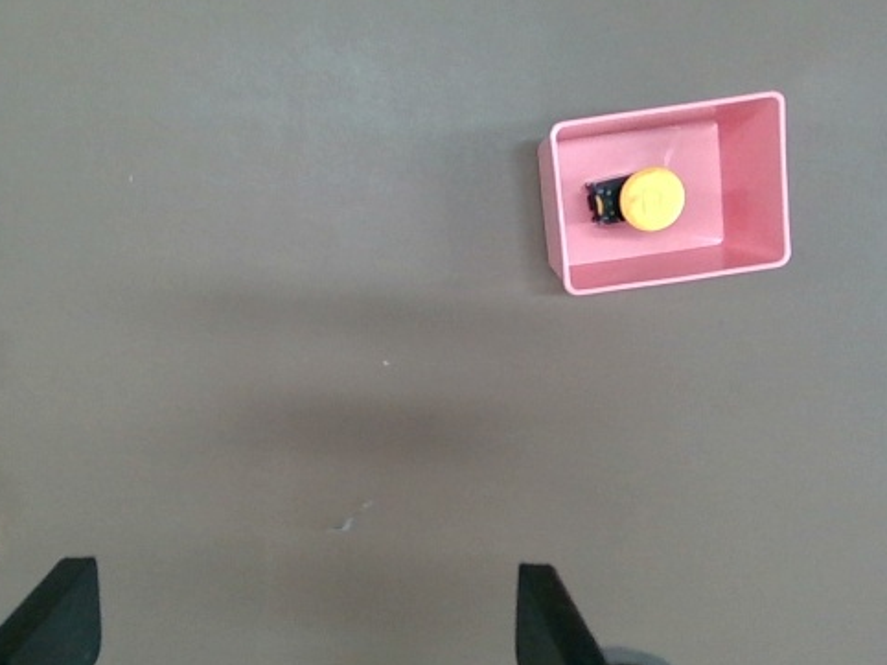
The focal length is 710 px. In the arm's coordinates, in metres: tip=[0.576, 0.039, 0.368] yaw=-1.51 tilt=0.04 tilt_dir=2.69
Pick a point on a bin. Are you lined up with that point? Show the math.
Bin: at (670, 271)
Spot straight below the gripper: (352, 324)
Offset right in the image ≈ 0.214 m
Offset up in the image ≈ 0.041 m
Image right, in the arm's axes = (cos(yaw), sin(yaw)) = (cos(-1.51), sin(-1.51)) = (0.061, -0.998)
Image up, in the arm's axes = (-sin(yaw), cos(yaw)) = (0.998, 0.061)
Move = offset right × image right + offset up × image up = 0.214 × (0.061, -0.998) + 0.041 × (0.998, 0.061) = (0.054, -0.211) m
Target = tip + move = (0.576, 0.039) + (0.054, -0.211) = (0.630, -0.172) m
Length of the move = √(0.054² + (-0.211)²) = 0.218 m
Lined up (within 0.02 m)? 0.218 ≥ 0.02, so no
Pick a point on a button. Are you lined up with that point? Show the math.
Button: at (652, 199)
Spot straight below the gripper: (352, 324)
Offset right in the image ≈ 0.187 m
Offset up in the image ≈ 0.089 m
Image right, in the arm's axes = (cos(yaw), sin(yaw)) = (cos(-1.51), sin(-1.51)) = (0.061, -0.998)
Image up, in the arm's axes = (-sin(yaw), cos(yaw)) = (0.998, 0.061)
Move = offset right × image right + offset up × image up = 0.187 × (0.061, -0.998) + 0.089 × (0.998, 0.061) = (0.100, -0.181) m
Target = tip + move = (0.576, 0.039) + (0.100, -0.181) = (0.676, -0.142) m
Length of the move = √(0.100² + (-0.181)²) = 0.207 m
Lined up (within 0.02 m)? 0.207 ≥ 0.02, so no
